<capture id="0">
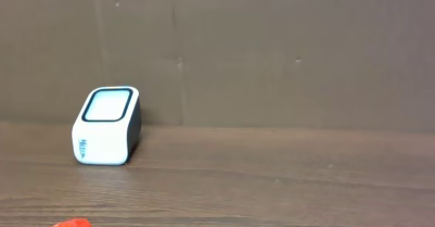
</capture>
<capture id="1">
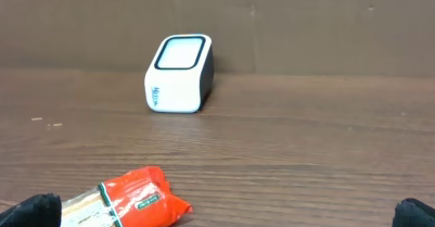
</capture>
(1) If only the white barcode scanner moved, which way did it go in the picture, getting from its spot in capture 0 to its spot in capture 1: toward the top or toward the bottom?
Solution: toward the top
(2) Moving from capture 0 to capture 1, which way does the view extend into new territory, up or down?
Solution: down
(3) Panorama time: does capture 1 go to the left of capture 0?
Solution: yes
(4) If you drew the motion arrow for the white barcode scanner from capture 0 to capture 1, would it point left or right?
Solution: right
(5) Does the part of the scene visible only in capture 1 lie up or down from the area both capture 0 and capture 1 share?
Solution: down
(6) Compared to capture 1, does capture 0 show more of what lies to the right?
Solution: yes
